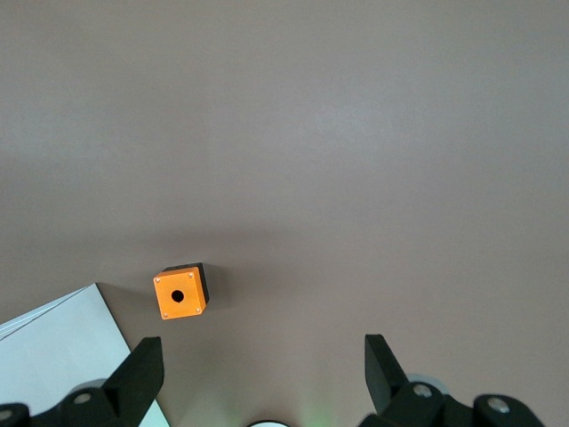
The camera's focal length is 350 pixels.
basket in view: NO
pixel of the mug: can't see any mug
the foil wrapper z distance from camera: not found
camera-to-point (x=27, y=195) distance: 63.3 centimetres
orange box position in the image: (x=180, y=294)
